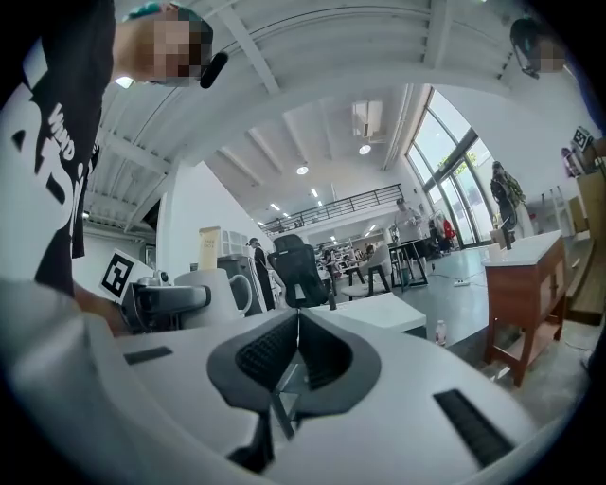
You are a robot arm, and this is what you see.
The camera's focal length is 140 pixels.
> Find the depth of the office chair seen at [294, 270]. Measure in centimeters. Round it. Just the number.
138
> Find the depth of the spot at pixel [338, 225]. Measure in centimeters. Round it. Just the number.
630
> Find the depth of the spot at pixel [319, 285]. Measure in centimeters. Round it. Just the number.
138
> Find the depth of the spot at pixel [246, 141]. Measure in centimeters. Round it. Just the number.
461
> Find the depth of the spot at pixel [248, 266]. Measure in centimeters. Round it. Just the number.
165
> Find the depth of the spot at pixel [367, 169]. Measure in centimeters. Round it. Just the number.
619
